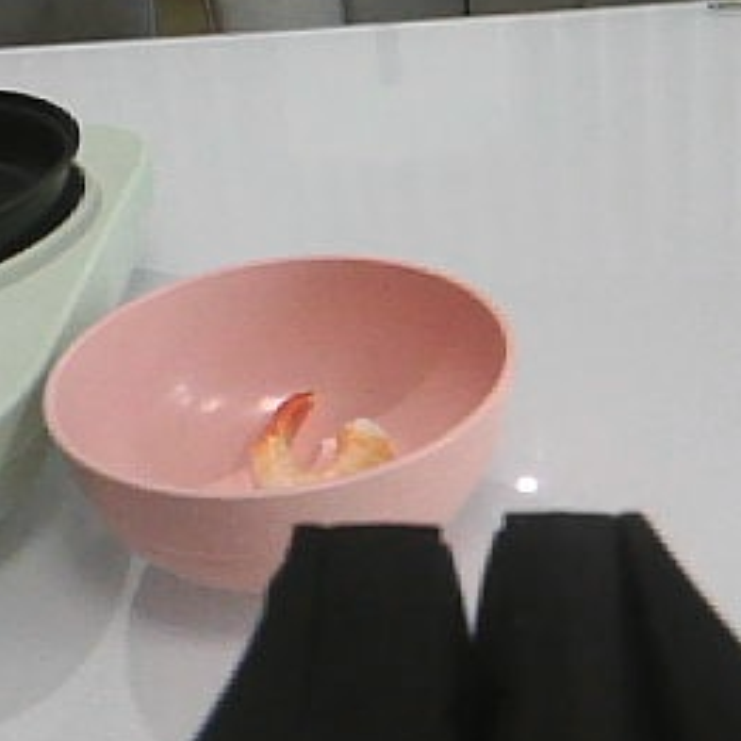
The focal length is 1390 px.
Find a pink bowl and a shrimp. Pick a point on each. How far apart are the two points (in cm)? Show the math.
Pink bowl: pixel (159, 394), depth ≈ 43.2 cm
Shrimp: pixel (272, 448), depth ≈ 43.4 cm
Gap in the image plane ≈ 3.9 cm
Depth gap = 43.4 − 43.2 = 0.2 cm
Total distance = √(gap in the image plane² + depth gap²) = √(3.9² + 0.2²) = 3.9 cm
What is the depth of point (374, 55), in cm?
83.9
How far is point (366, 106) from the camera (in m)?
0.76
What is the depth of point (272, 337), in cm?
45.4
